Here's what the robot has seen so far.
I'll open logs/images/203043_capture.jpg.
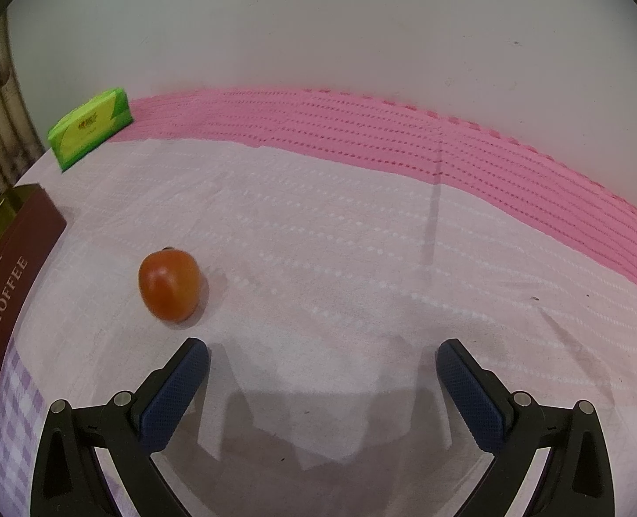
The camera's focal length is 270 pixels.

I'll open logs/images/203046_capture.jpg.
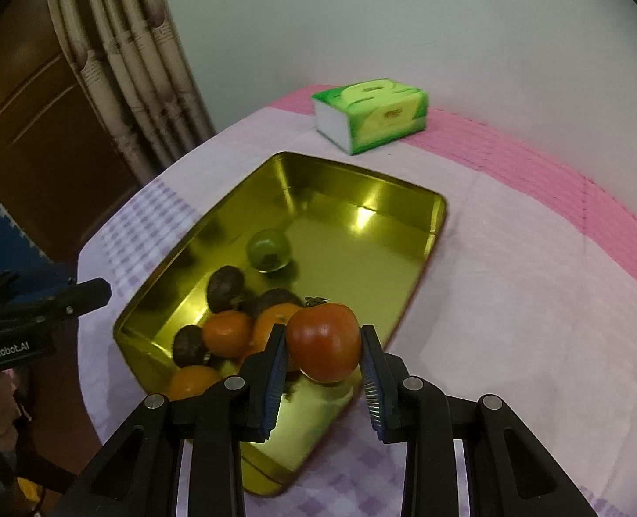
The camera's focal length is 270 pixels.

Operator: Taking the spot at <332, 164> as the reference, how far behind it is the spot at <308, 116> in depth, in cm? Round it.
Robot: ~17 centimetres
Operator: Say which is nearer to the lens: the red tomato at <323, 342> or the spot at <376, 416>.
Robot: the spot at <376, 416>
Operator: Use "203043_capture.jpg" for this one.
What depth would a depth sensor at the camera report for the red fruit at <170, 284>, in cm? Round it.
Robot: ~11 centimetres
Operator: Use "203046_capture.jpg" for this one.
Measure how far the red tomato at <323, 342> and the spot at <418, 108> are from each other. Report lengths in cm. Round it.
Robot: ~34 centimetres
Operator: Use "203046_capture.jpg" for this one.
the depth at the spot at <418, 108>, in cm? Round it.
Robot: ~31 centimetres
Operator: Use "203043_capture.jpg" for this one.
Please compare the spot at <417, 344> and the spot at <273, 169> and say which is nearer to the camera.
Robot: the spot at <417, 344>
